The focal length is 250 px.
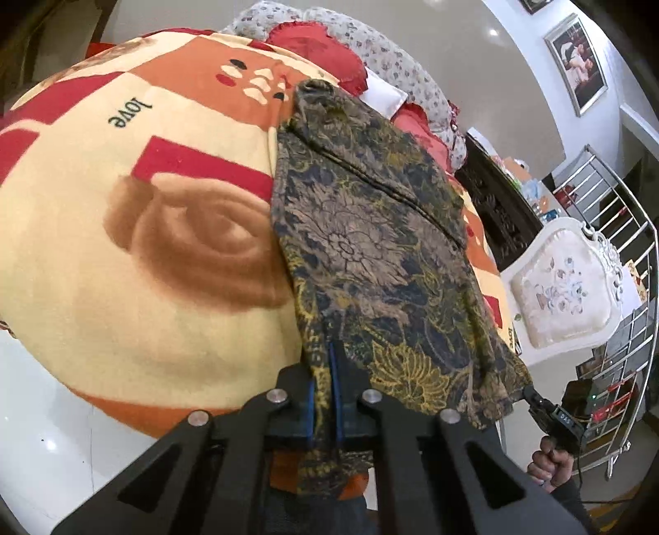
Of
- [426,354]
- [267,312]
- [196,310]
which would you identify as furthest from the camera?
[426,354]

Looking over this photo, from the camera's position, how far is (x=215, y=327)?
11.5 cm

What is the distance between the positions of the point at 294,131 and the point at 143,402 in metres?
0.30

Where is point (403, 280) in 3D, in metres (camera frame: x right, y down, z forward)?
(0.081, 0.000, 0.233)

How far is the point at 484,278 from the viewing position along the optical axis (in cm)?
53.2

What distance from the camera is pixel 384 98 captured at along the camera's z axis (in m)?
0.79

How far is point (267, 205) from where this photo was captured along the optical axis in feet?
0.60

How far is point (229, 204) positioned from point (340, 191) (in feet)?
0.44

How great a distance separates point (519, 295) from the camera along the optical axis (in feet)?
2.31

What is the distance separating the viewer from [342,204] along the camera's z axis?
0.810 ft

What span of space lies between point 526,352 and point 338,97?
93.4 cm

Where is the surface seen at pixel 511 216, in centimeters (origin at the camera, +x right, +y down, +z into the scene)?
(100.5, -33.9, 100.3)

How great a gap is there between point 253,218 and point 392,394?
0.15 m

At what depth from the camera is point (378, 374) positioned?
0.15 m

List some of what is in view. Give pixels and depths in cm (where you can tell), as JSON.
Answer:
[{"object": "small patterned garment", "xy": [371, 247], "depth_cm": 23.5}, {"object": "white glossy floor", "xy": [50, 436]}, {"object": "thick blanket", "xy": [136, 255], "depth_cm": 10.1}]

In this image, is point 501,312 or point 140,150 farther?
point 501,312

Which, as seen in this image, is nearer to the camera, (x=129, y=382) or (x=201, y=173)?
(x=129, y=382)

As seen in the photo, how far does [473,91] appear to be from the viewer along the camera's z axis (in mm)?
1012
